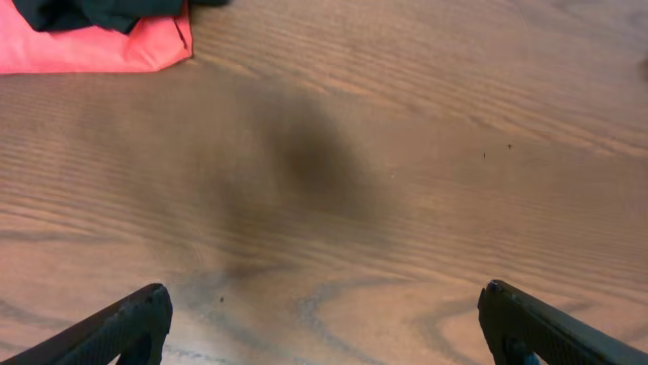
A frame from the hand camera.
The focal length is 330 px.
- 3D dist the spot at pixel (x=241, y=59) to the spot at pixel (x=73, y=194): 19.9 cm
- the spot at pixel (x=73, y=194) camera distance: 26.9 cm
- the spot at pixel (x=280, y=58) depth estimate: 35.5 cm
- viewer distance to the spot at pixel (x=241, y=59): 34.5 cm
